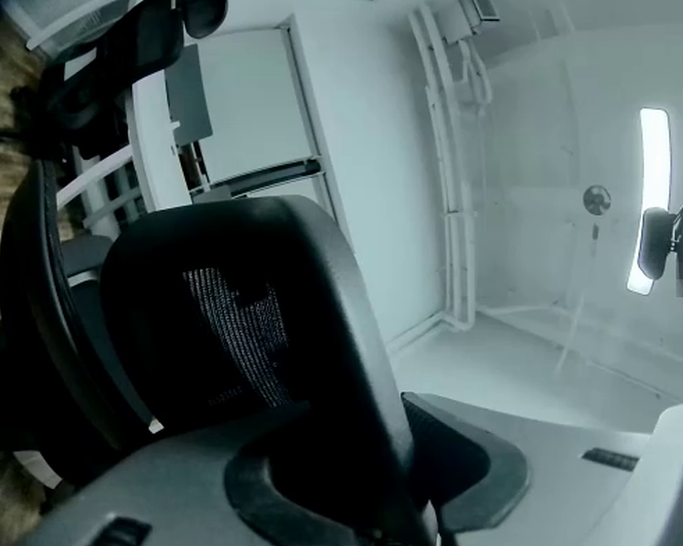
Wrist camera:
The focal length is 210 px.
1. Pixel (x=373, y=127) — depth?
approximately 1099 mm
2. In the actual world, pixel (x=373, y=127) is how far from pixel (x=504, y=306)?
approximately 1624 mm
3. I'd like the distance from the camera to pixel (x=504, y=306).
approximately 1376 mm
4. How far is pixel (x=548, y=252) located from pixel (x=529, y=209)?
approximately 448 mm
